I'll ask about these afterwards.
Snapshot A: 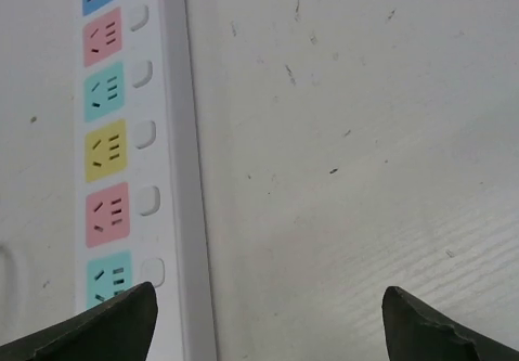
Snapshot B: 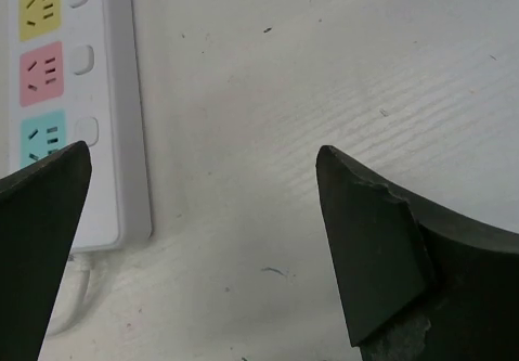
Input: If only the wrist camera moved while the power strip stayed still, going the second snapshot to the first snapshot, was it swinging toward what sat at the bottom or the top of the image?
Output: the top
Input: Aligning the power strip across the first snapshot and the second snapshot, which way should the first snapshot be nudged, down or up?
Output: up
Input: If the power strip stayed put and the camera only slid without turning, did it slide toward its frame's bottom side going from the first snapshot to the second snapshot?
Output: yes
